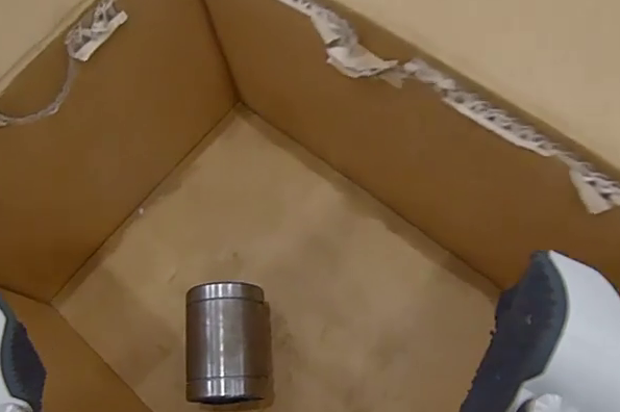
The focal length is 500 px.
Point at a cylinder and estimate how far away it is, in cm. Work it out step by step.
Pixel: (226, 341)
Edge pixels: (184, 346), (271, 345)
Apparent span = √((271 − 184)² + (346 − 345)²) = 87 px
Actual span ≈ 5.3 cm
Depth = focal length × actual span / apparent span = 500 × 5.3 / 87 = 30.5 cm
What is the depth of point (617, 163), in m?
0.18
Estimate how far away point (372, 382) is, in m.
0.32
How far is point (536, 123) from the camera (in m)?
0.19
